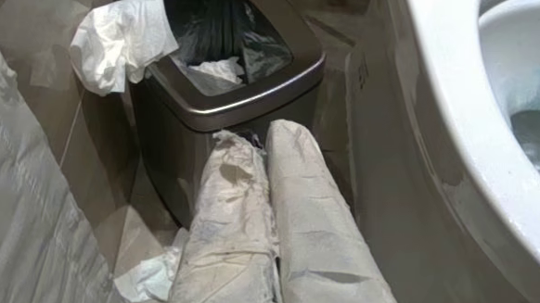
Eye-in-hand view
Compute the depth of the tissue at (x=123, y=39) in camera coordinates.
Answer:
24.7 in.
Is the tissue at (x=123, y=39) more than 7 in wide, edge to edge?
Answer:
no
